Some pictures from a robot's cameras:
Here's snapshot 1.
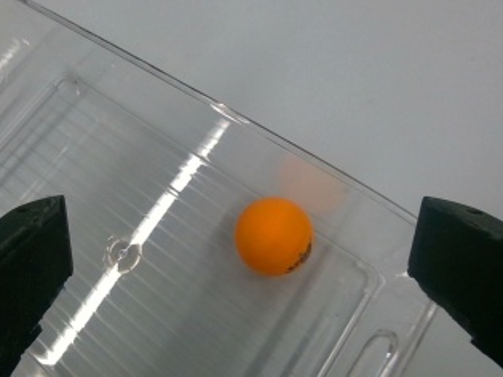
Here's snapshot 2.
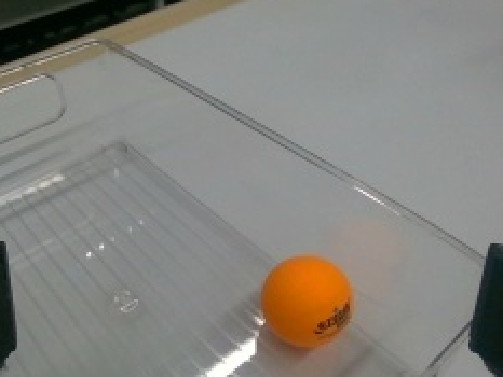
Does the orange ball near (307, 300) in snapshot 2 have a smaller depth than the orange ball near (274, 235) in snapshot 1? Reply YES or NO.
NO
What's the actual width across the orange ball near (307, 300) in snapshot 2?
38 mm
